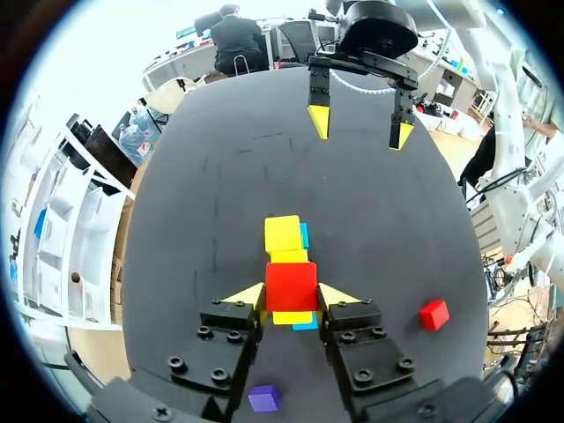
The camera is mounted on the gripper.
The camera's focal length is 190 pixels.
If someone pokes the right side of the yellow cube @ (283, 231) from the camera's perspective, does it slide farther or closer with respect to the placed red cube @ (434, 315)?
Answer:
farther
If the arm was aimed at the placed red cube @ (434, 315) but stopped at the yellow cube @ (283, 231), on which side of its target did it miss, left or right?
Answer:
left
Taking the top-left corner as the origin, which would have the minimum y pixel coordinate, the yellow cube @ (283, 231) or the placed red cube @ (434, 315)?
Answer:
the yellow cube
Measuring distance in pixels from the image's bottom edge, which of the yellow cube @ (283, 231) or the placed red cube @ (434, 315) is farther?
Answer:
the yellow cube
